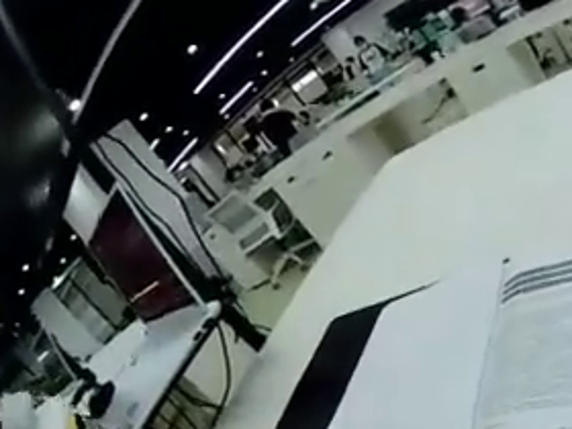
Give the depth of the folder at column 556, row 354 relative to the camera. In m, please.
0.268 metres.

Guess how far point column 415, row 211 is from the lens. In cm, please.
76.5 centimetres.

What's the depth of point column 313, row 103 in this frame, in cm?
606.3 centimetres.

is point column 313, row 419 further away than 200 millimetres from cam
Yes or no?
Yes.

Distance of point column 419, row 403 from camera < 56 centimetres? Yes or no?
Yes.

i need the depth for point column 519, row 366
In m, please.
0.288 metres.

